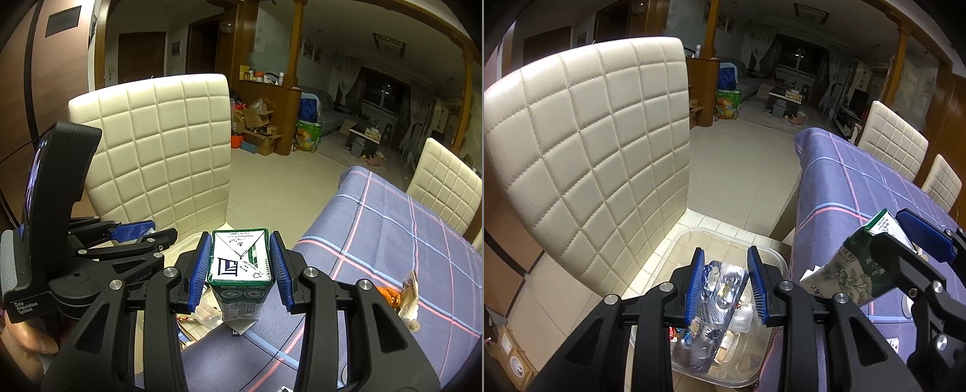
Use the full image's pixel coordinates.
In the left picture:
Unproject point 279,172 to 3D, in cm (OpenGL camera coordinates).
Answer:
(42.8, 23.0, -199.8)

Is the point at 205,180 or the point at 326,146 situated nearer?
the point at 205,180

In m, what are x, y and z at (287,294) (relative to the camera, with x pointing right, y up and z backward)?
(0.020, -0.043, -0.069)

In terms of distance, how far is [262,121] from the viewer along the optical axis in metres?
2.119

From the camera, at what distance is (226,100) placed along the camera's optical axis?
43.5 centimetres

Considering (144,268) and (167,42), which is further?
(167,42)

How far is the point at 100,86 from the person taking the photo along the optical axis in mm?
1090

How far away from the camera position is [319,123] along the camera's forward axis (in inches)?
97.02

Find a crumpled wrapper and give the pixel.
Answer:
(409, 291)

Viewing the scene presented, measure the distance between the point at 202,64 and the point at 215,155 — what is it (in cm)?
334.7

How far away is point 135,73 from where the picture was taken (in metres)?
2.704

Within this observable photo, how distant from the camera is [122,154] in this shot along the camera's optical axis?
314mm

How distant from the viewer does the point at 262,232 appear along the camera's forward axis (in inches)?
4.69

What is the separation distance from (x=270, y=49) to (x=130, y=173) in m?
2.597

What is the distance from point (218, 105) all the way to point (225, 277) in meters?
0.424

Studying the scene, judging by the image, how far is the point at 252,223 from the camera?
1361 millimetres

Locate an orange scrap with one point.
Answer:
[389,296]

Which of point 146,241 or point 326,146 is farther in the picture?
point 326,146

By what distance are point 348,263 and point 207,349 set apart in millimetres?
215
